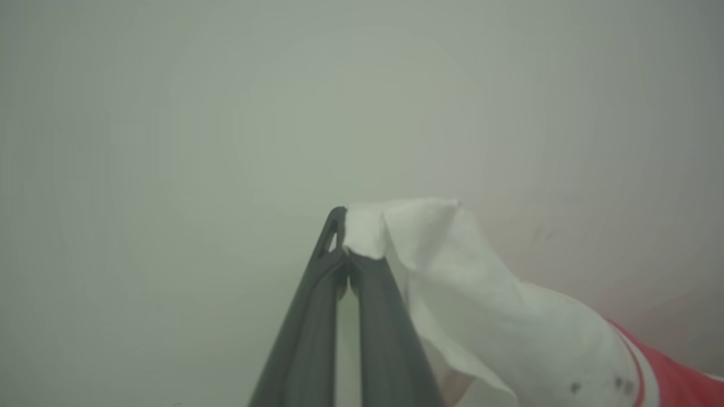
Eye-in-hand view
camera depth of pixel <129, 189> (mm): 225
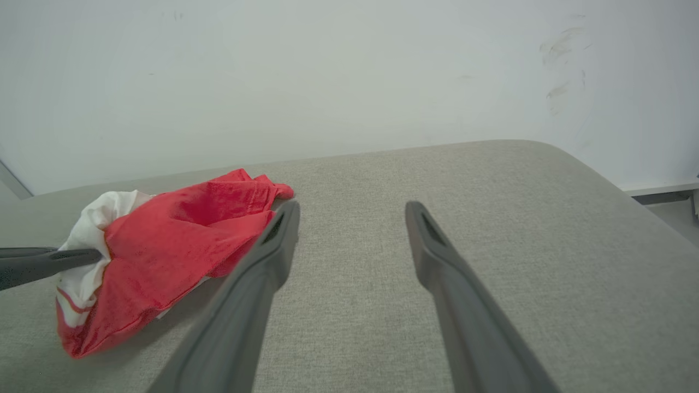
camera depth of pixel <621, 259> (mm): 232
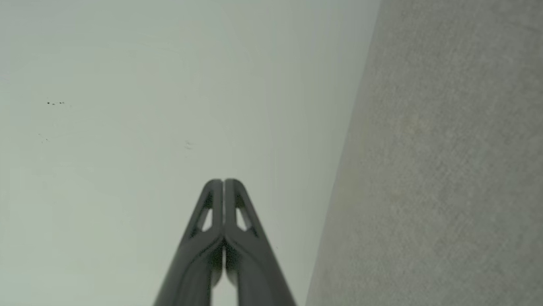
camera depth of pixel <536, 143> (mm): 161
